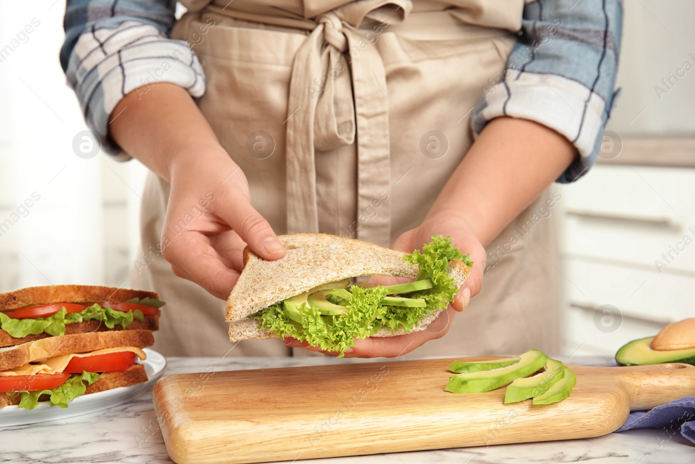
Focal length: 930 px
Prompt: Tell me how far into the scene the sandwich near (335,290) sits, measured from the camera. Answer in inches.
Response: 22.5in

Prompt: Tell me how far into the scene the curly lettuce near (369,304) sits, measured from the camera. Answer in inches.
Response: 21.3in

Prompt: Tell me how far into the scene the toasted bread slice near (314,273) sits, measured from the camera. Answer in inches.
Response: 22.2in

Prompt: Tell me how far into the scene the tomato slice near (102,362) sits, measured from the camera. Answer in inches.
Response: 23.2in

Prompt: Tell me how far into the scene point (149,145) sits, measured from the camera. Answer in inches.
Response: 27.3in

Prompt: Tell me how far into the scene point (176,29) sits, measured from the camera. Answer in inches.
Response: 30.2in

